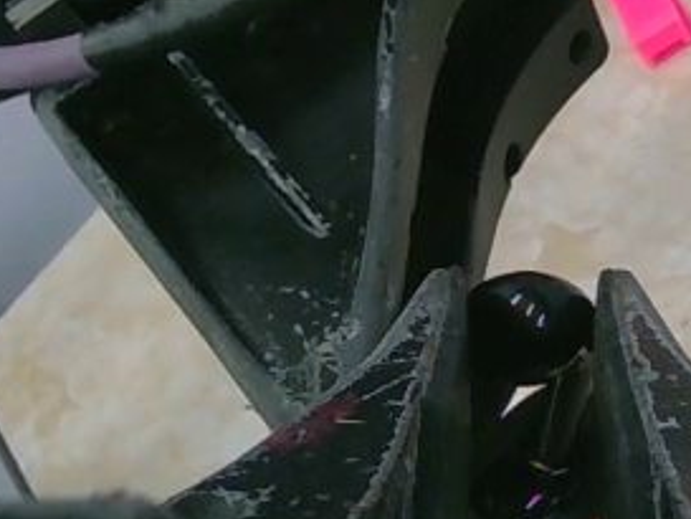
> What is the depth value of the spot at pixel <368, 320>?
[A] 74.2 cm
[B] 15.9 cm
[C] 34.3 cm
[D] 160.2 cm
B
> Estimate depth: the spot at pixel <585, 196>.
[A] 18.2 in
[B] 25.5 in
A
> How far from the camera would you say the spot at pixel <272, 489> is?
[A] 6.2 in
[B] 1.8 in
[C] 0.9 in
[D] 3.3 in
D
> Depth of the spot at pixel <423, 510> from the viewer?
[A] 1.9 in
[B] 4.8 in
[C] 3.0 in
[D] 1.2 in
C
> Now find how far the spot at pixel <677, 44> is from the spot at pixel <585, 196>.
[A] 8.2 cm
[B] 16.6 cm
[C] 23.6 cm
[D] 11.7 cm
A
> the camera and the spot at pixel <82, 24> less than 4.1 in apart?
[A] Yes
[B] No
B
